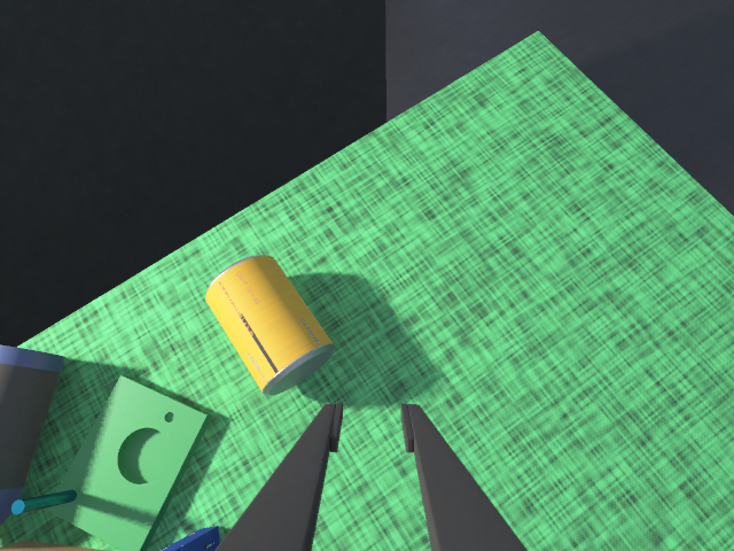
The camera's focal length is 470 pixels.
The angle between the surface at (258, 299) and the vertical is 80°.
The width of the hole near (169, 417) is 0.4 inches.
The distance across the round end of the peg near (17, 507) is 0.4 inches.
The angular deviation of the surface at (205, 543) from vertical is 0°.
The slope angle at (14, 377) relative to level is 38°.
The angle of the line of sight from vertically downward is 18°.
